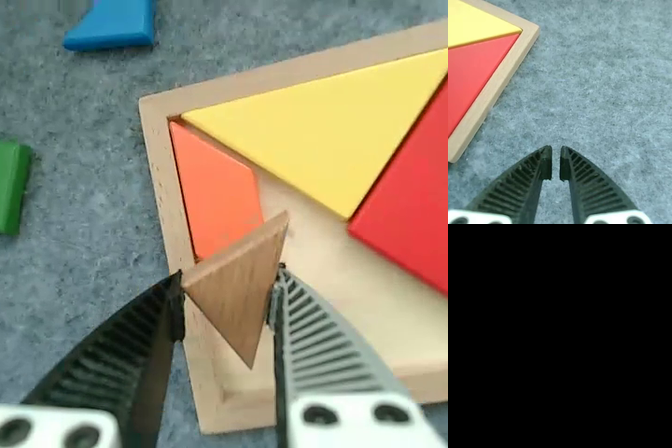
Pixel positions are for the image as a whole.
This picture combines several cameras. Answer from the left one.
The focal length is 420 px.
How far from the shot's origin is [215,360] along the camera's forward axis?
0.147 m

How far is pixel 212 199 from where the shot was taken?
147mm

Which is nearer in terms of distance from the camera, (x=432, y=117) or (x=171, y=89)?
(x=432, y=117)

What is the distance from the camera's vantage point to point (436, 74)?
5.52 inches

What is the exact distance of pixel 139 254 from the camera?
0.522 ft

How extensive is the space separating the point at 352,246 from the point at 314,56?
67 mm

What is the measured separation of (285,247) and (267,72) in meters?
0.062

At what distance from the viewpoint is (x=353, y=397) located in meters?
0.078

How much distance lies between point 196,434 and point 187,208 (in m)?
0.082

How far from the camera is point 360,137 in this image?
0.142m

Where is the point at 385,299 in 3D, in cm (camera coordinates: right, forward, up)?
(5.5, 14.5, -2.6)

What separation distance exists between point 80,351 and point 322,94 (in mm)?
110

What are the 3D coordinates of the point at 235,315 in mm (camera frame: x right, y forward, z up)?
(3, 119, -26)

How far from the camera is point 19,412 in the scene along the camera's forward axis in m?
0.074

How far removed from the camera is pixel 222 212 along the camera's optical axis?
0.147 metres

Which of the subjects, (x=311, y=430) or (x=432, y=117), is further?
(x=432, y=117)
